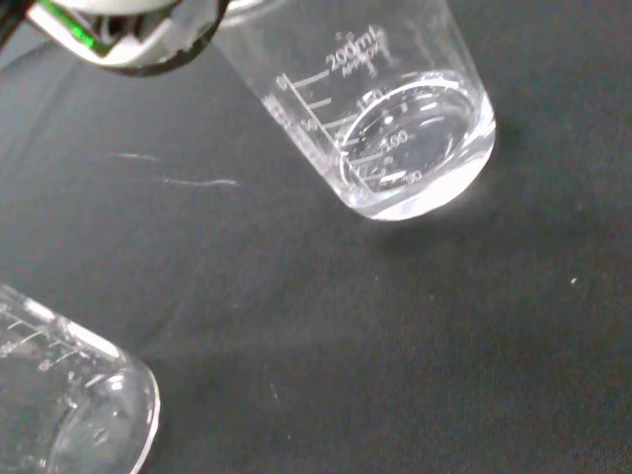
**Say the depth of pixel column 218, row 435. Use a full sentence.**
The z-distance from the camera to pixel column 218, row 435 is 208mm.

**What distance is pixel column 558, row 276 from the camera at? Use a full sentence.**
In this image, the depth of pixel column 558, row 276 is roughly 177mm.

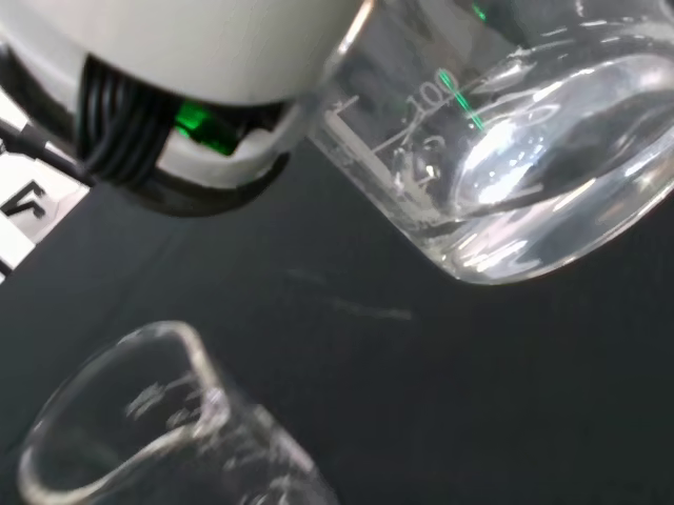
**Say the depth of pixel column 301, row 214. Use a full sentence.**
The z-distance from the camera to pixel column 301, row 214 is 463mm.

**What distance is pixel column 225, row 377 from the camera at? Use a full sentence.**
In this image, the depth of pixel column 225, row 377 is roughly 359mm.

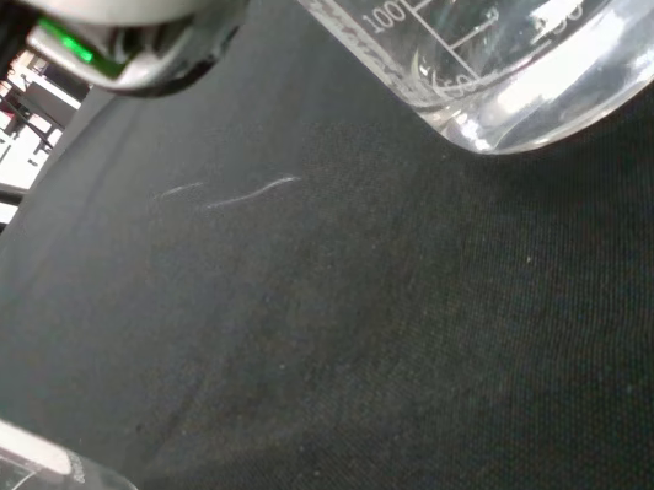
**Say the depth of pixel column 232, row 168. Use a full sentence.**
The z-distance from the camera to pixel column 232, row 168 is 273mm.

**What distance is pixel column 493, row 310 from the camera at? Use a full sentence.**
In this image, the depth of pixel column 493, row 310 is roughly 124mm.

